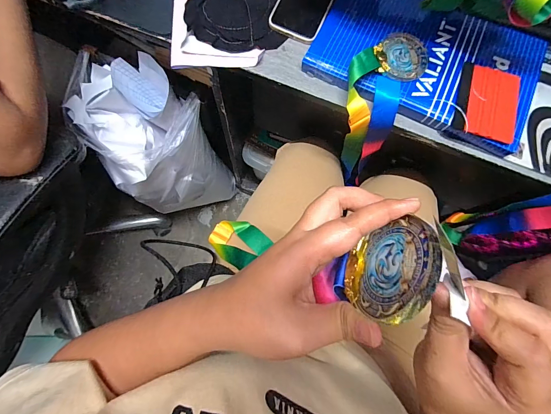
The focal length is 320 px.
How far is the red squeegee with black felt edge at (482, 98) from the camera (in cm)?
39.6
